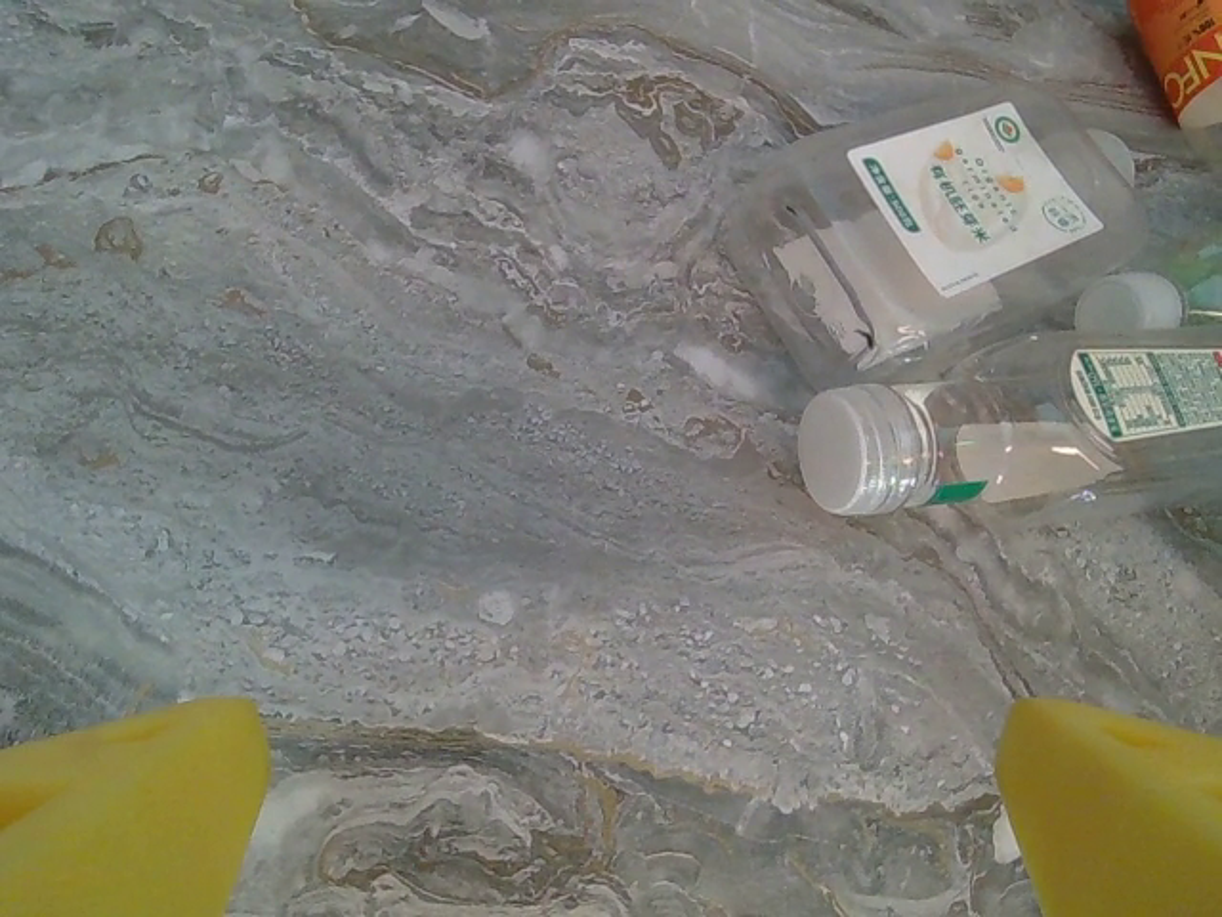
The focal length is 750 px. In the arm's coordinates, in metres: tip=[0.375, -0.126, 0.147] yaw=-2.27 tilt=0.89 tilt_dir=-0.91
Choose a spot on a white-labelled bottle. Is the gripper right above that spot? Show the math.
White-labelled bottle: at (1058, 425)
Spot straight below the gripper: (517, 767)
Offset right in the picture ≈ 0.152 m
Offset up in the picture ≈ 0.097 m
Picture right, in the arm's axes = (cos(yaw), sin(yaw)) = (cos(-2.27), sin(-2.27)) = (-0.644, -0.765)
Picture up, in the arm's axes = (-sin(yaw), cos(yaw)) = (0.765, -0.644)
Move = offset right · picture right + offset up · picture up = 0.152 · (-0.644, -0.765) + 0.097 · (0.765, -0.644) = (-0.024, -0.179) m
Goal = tip + move = (0.375, -0.126) + (-0.024, -0.179) = (0.351, -0.305) m
Distance to move = √((-0.024)² + (-0.179)²) = 0.181 m
Lined up (within 0.02 m)? 0.181 ≥ 0.02, so no
